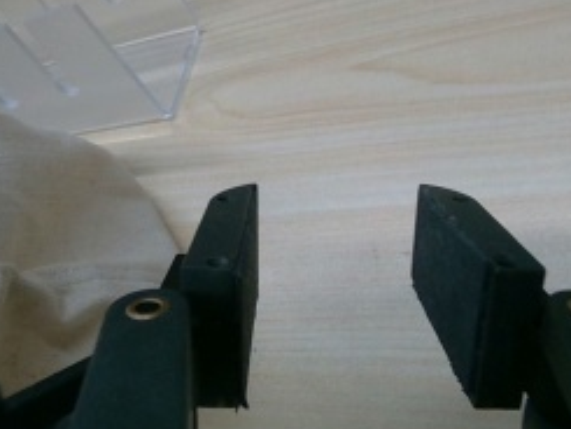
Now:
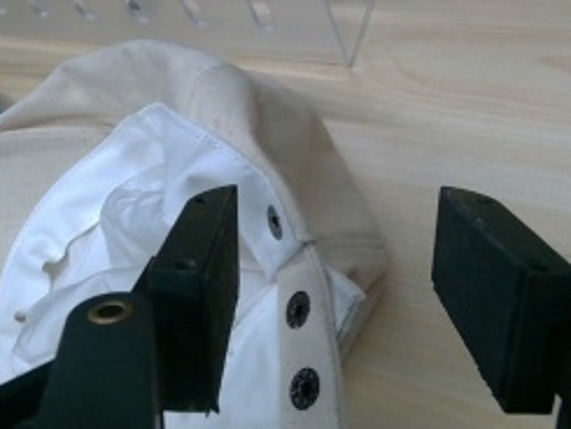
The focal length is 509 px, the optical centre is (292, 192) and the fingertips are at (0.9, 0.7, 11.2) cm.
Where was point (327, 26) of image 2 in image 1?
[124, 73]
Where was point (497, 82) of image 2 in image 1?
[314, 98]
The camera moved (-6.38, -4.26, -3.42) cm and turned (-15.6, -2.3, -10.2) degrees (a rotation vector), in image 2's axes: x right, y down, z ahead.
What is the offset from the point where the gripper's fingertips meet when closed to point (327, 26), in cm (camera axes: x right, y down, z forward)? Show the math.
Match in image 1: (124, 73)
Lens distortion: small
Corrected for the turn = (124, 73) rotated by (15.6, 2.3, 10.2) degrees = (167, -115)
Parallax in x = 167 - 327 = -160 px
Pixels from centre = 167 - 292 = -125 px
Depth = (focal length * move right - pixels from centre * move ahead) / parallax = (509 * (-6.38) - (-125) * (-3.42)) / (-160) = (-3247.42 - 427.5) / (-160) = -3674.92 / (-160) = 23.0 cm
Right of the camera = (x - centre x) * depth / focal length = (327 - 292) * 23.0 / 509 = 1.6 cm
Down from the camera = (y - centre y) * depth / focal length = (26 - 192) * 23.0 / 509 = -7.5 cm
From the fingertips = (right, down, depth) - fingertips = (1.6, -7.5, 23.0) - (0.9, 0.7, 11.2) = (0.7, -8.2, 11.8) cm
Would closing now pinch that exact spot? no
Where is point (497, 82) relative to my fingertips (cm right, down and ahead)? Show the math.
Match in image 1: (314, 98)
Lens distortion: small
Corrected for the turn = (314, 98) rotated by (15.6, 2.3, 10.2) degrees = (369, -49)
Parallax in y = -49 - 82 = -131 px
Pixels from centre = -49 - 192 = -241 px
Depth = (focal length * move down - pixels from centre * move ahead) / parallax = (509 * (-4.26) - (-241) * (-3.42)) / (-131) = (-2168.34 - 824.22) / (-131) = -2992.56 / (-131) = 22.8 cm
Right of the camera = (x - centre x) * depth / focal length = (497 - 292) * 22.8 / 509 = 9.2 cm
Down from the camera = (y - centre y) * depth / focal length = (82 - 192) * 22.8 / 509 = -4.9 cm
From the fingertips = (right, down, depth) - fingertips = (9.2, -4.9, 22.8) - (0.9, 0.7, 11.2) = (8.3, -5.6, 11.6) cm
Would closing now pinch that exact spot? no
